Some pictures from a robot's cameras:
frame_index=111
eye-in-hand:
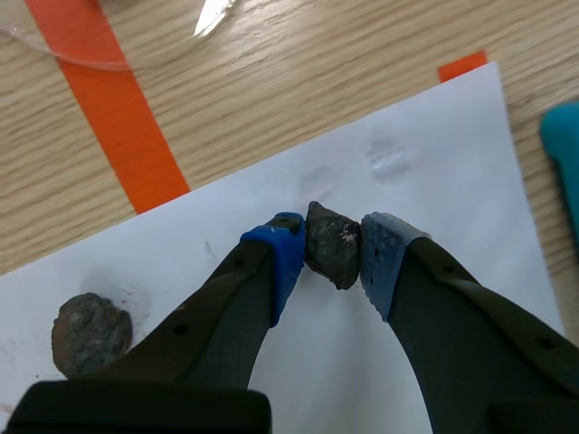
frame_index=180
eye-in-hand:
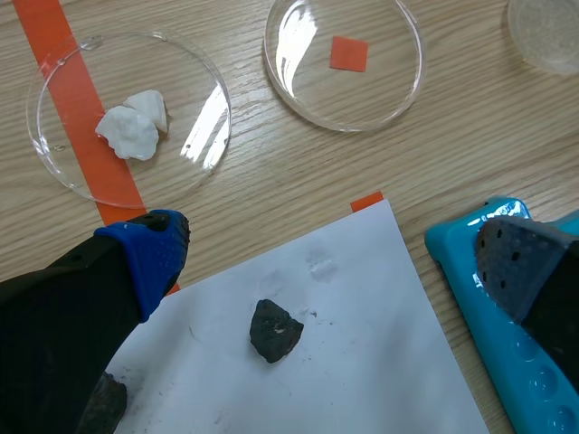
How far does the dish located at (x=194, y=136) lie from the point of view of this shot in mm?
I'd estimate 182mm.

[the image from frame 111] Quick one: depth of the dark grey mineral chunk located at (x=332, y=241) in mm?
About 142mm from the camera.

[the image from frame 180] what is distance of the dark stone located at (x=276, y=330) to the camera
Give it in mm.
163mm or so.

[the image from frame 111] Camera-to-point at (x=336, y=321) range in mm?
It's about 137mm away.

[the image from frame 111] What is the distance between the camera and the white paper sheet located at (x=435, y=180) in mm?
I'd say 133mm.

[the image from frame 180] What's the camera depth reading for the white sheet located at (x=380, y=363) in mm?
It's 184mm away.

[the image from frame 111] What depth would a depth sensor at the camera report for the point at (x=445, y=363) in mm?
It's 99mm away.

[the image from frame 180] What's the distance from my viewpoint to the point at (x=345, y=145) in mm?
I'd estimate 196mm.

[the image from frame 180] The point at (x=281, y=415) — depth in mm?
The point at (x=281, y=415) sits about 172mm away.

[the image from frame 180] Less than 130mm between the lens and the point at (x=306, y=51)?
no

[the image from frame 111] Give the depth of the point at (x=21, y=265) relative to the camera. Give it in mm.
The point at (x=21, y=265) sits about 121mm away.

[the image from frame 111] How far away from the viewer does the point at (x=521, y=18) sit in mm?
Roughly 127mm.

